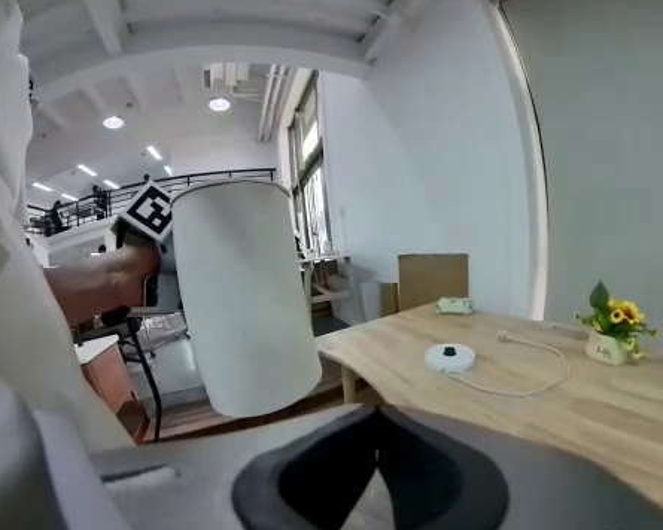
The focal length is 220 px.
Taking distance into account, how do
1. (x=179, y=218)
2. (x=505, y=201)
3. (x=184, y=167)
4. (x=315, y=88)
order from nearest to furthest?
(x=179, y=218)
(x=505, y=201)
(x=315, y=88)
(x=184, y=167)

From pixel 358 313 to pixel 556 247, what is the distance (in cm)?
153.1

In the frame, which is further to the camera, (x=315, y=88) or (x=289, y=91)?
(x=289, y=91)

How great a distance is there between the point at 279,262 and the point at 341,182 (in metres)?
2.557

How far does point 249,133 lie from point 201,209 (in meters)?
8.210

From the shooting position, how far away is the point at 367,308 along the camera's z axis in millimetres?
1905

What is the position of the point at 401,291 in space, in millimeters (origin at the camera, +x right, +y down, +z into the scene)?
(527, 194, 1634)

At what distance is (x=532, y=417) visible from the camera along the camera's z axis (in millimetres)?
256

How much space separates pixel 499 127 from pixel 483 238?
554 millimetres

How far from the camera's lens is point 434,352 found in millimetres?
575

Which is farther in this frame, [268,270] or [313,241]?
[313,241]

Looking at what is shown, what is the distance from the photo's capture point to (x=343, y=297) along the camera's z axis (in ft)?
6.195

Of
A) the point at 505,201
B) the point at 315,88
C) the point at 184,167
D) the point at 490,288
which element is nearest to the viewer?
the point at 505,201

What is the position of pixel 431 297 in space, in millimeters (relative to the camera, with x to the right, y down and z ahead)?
(643, 202, 1346)

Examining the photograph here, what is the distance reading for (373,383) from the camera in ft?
1.700

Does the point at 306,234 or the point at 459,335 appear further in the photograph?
the point at 306,234

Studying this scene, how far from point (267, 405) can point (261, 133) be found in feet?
26.686

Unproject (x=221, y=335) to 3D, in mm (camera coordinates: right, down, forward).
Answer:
(-103, 62, 197)

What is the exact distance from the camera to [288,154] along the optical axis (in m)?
6.514

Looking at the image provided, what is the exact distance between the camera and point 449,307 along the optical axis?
2.995 ft

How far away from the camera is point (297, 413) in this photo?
4.252 feet

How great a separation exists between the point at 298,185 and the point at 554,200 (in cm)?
560.2

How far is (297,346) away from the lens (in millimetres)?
222
